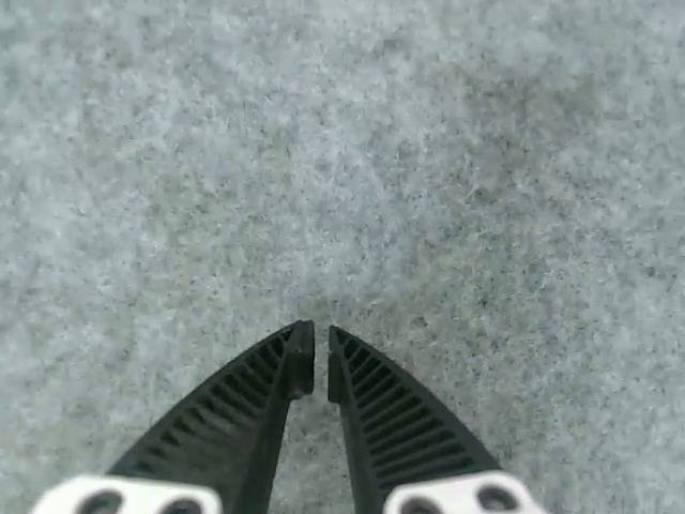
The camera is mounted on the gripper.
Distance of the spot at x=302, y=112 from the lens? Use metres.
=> Approximately 0.140 metres.
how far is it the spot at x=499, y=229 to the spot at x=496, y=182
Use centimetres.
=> Somewhere around 1.5 centimetres.
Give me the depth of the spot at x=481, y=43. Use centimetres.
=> Its depth is about 15.1 centimetres.
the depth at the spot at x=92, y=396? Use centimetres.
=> Close to 12.6 centimetres.
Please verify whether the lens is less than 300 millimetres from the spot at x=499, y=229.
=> Yes
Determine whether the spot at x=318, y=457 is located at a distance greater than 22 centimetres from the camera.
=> No
